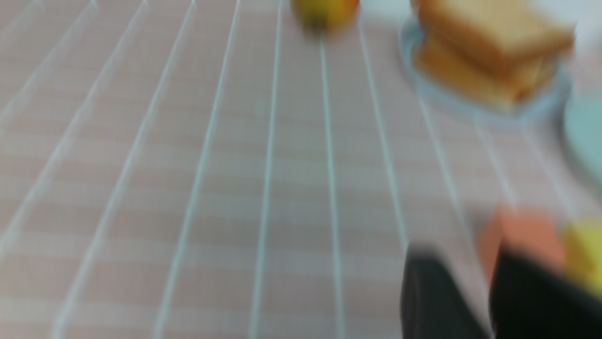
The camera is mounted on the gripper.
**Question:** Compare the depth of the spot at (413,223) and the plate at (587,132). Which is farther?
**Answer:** plate at (587,132)

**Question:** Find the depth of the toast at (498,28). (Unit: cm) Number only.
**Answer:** 37.6

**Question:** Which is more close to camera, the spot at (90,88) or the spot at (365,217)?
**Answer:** spot at (365,217)

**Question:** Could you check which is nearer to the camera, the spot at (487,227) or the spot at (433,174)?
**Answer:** spot at (487,227)

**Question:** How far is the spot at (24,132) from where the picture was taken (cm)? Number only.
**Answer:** 28.6

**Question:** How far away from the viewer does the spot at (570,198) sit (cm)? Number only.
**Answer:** 33.7

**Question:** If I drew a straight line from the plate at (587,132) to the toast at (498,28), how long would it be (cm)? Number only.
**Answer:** 12.9

